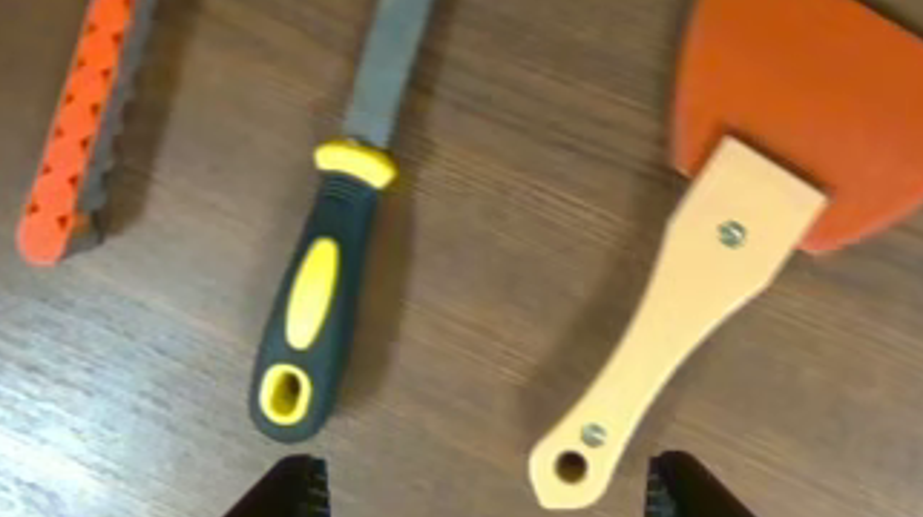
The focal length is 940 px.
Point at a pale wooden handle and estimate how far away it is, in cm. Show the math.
Pixel: (751, 208)
Edges: (541, 501), (778, 165)
Size in the image = sqrt((778 - 541)**2 + (501 - 165)**2) = 411 px
Real size ~ 12.8 cm
Depth = focal length * real size / size in the image = 940 * 12.8 / 411 = 29.3 cm
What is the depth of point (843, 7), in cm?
27.6
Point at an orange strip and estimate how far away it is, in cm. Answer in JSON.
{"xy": [53, 216], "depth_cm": 31.7}
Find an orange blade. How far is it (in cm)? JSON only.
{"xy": [809, 78], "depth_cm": 27.7}
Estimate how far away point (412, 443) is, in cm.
31.9
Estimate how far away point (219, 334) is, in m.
0.332
